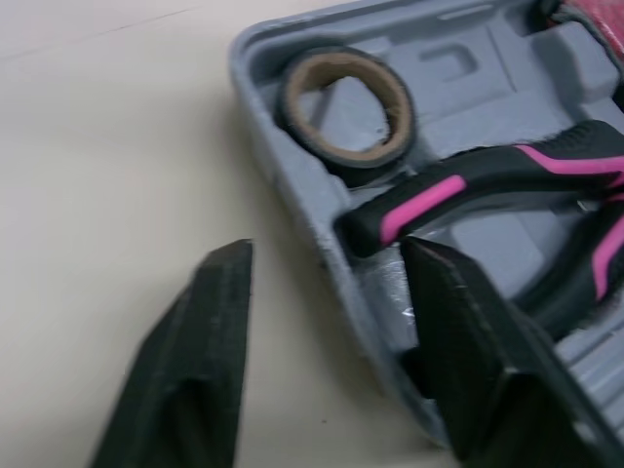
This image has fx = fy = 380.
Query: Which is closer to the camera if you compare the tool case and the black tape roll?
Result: black tape roll
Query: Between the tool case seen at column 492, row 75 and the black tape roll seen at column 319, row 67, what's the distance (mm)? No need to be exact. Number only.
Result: 67
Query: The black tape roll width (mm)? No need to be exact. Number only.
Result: 42
